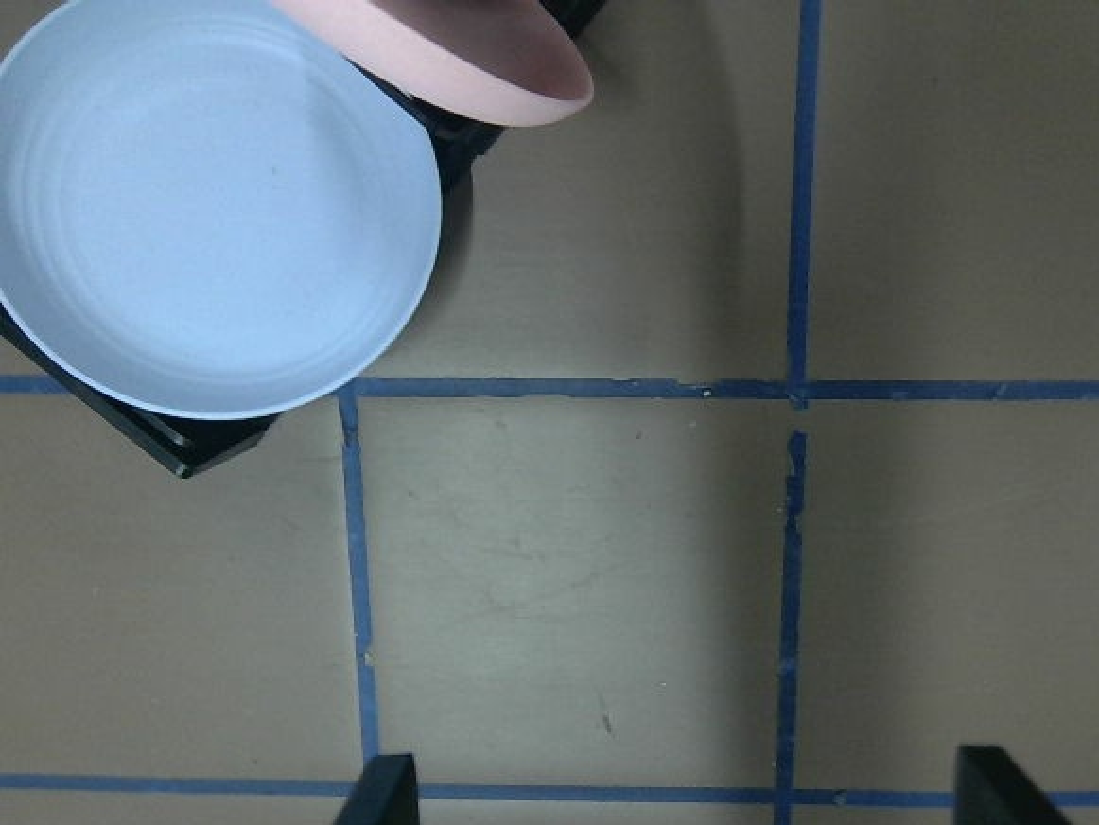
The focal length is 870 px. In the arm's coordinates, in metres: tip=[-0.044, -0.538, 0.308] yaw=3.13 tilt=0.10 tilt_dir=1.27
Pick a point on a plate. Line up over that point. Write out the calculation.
Plate: at (220, 203)
Where the gripper would land: (651, 445)
Gap right in the picture ≈ -0.209 m
Gap up in the picture ≈ 0.126 m
Picture right, in the arm's axes = (cos(yaw), sin(yaw)) = (cos(3.13), sin(3.13)) = (-1.000, 0.012)
Picture up, in the arm's axes = (-sin(yaw), cos(yaw)) = (-0.012, -1.000)
Move = gap right × picture right + gap up × picture up = -0.209 × (-1.000, 0.012) + 0.126 × (-0.012, -1.000) = (0.207, -0.129) m
New position = tip + move = (-0.044, -0.538) + (0.207, -0.129) = (0.163, -0.667) m
Length of the move = √(0.207² + (-0.129)²) = 0.244 m
Lined up to begin with (within 0.02 m)? 0.244 ≥ 0.02, so no
